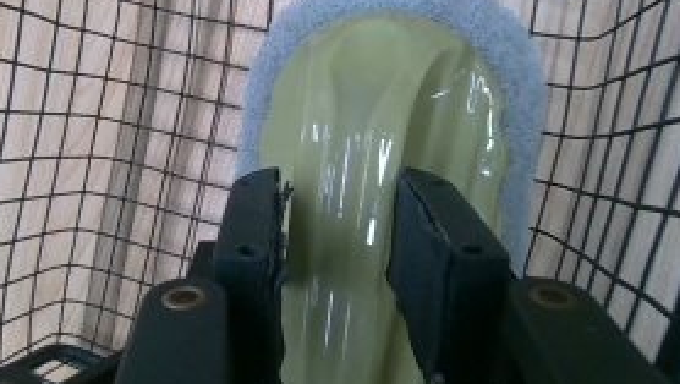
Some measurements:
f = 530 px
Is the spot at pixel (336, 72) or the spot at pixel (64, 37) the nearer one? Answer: Should be the spot at pixel (336, 72).
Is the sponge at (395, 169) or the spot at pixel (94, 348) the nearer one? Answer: Should be the sponge at (395, 169).
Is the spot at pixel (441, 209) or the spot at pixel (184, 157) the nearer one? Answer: Should be the spot at pixel (441, 209).
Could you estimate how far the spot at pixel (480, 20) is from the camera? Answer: 109 mm, roughly.
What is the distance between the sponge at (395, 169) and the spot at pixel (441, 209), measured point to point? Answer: About 13 mm, straight-line.
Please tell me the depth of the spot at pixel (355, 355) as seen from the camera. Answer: Approximately 95 mm.
